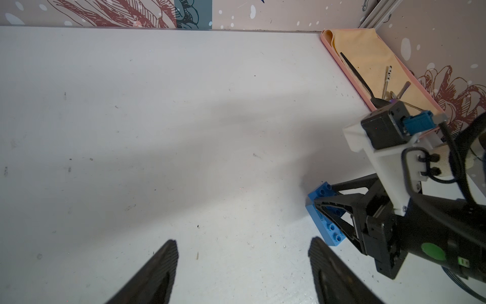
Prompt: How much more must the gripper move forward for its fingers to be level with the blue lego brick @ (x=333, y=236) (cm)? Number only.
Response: 10.0

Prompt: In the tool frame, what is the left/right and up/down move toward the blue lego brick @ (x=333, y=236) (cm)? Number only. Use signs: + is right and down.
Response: (12.9, 12.5)

